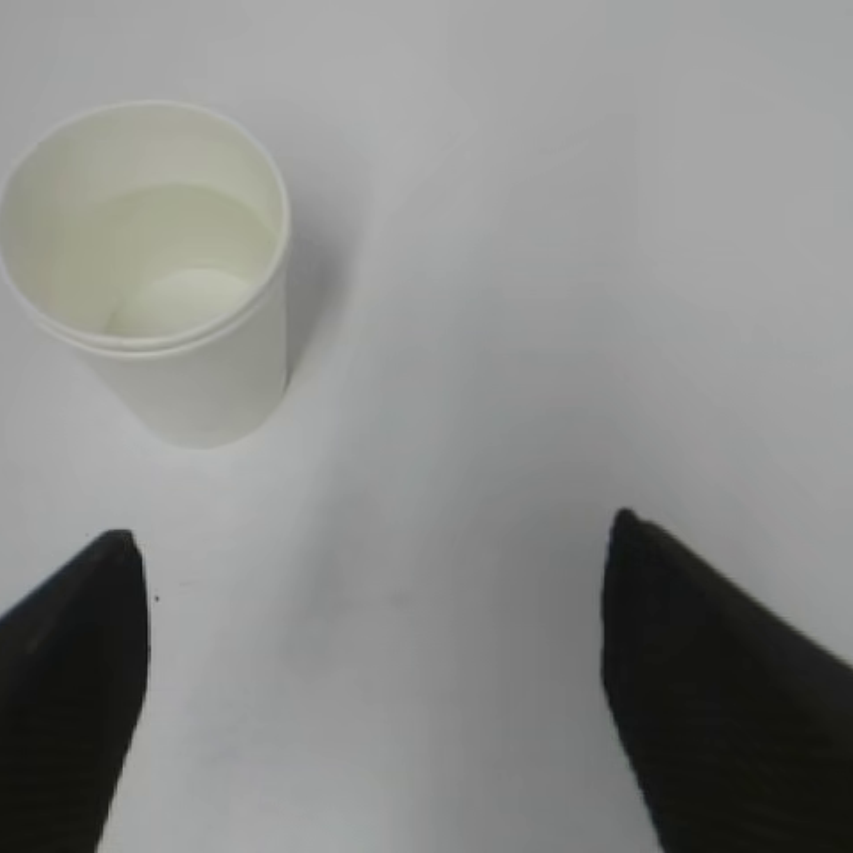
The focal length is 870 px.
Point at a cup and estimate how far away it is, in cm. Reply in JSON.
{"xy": [143, 221], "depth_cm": 26.9}
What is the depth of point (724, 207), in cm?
32.9
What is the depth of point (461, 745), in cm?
24.9
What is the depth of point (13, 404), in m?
0.298
